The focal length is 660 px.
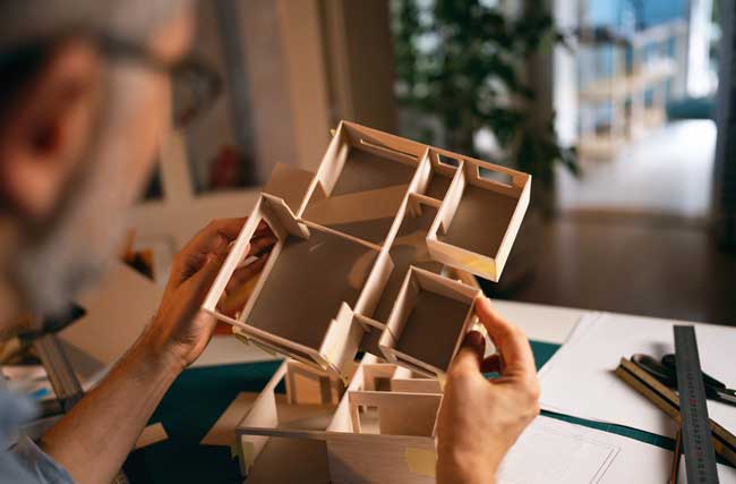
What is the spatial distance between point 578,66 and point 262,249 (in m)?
3.77

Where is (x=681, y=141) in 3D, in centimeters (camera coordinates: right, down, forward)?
(217, -70, 459)

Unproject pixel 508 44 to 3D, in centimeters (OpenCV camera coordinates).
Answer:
(61, -86, 288)

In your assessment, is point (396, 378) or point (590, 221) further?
point (590, 221)

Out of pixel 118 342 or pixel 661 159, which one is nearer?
pixel 118 342

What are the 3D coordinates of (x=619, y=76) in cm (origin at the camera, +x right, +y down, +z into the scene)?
(165, -108, 433)

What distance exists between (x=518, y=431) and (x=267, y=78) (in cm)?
221

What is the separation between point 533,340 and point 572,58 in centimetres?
330

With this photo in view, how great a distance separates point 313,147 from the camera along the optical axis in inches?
107

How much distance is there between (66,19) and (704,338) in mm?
1225

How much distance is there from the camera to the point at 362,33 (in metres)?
2.79

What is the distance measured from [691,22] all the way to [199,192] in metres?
3.01

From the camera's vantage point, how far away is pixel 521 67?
3951 mm

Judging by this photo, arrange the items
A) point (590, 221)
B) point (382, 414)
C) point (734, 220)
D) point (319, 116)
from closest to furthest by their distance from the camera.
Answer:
point (382, 414)
point (319, 116)
point (734, 220)
point (590, 221)

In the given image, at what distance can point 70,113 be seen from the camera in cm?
46

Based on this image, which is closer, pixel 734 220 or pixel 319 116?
pixel 319 116

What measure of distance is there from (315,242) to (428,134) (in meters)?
2.45

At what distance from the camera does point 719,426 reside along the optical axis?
0.96 metres

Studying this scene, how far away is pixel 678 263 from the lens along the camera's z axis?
11.1ft

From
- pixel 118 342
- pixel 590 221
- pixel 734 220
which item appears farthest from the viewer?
pixel 590 221

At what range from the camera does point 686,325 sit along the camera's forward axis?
125 centimetres

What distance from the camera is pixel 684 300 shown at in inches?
117

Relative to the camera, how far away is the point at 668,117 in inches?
167
